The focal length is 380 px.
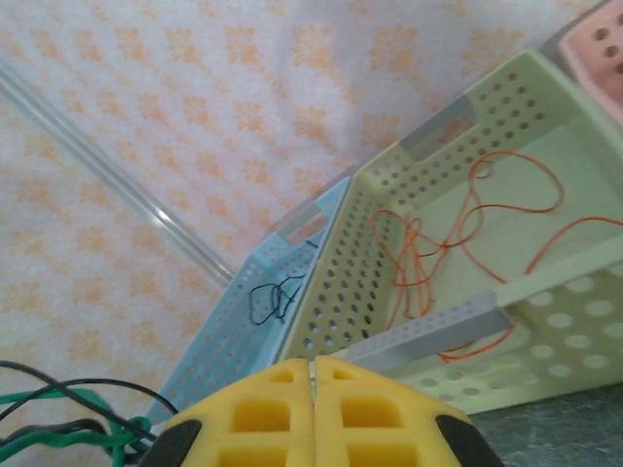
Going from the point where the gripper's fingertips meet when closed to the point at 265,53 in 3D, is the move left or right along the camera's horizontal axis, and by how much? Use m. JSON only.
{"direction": "left", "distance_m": 0.060}

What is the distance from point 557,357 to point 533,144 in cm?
26.1

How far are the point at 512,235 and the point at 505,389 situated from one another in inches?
5.50

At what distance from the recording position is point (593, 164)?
0.278 metres

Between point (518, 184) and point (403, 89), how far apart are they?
0.524 feet

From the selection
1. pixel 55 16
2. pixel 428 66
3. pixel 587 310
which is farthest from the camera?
pixel 55 16

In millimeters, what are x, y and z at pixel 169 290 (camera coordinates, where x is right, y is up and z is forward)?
(-289, -119, 753)

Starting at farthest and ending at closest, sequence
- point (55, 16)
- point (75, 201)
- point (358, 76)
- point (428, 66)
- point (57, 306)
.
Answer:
1. point (75, 201)
2. point (57, 306)
3. point (55, 16)
4. point (358, 76)
5. point (428, 66)

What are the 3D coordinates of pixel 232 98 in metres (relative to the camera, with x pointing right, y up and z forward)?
(-0.114, 0.180, 0.518)

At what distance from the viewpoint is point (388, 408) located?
0.234 ft

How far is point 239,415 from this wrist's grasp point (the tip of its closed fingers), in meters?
0.028

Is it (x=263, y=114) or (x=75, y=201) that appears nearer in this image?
(x=263, y=114)

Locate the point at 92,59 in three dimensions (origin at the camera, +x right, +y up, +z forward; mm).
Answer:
(-343, 263, 580)

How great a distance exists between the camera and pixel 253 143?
1.823ft

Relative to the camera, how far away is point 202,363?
0.424 metres

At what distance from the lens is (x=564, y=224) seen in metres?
0.260

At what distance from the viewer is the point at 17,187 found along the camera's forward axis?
0.649m

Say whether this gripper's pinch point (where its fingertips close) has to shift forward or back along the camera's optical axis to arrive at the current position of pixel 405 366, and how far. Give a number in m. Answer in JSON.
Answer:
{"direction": "forward", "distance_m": 0.099}

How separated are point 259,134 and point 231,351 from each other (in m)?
0.294

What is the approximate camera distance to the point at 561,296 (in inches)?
5.54

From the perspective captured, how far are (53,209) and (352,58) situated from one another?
59.0cm

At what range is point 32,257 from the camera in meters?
0.631

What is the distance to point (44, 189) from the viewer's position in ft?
2.209

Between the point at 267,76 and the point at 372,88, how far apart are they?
136mm

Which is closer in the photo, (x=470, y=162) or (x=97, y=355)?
(x=470, y=162)

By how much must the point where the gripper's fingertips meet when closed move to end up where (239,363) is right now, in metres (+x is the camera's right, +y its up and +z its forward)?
(-0.091, -0.124, 0.360)

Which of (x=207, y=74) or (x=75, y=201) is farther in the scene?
(x=75, y=201)
